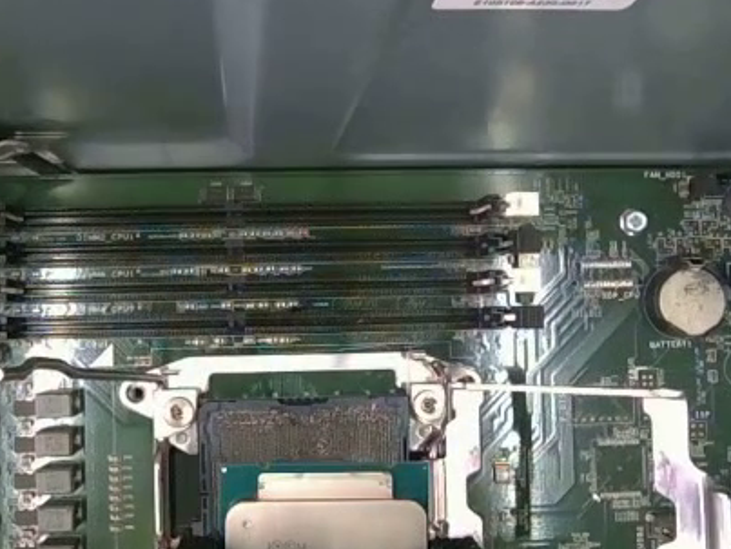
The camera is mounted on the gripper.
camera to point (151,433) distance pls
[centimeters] From the viewpoint of this photo, point (151,433) is 19.7 cm away.
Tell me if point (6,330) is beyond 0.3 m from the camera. No
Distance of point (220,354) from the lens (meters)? The range from the camera to point (220,354) is 0.202 m.
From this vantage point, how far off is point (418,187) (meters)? From the lens, point (418,187) is about 0.213 m away.
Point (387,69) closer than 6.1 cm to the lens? No
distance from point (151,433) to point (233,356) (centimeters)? The 3D distance between point (151,433) and point (233,356) comes to 3.2 cm.
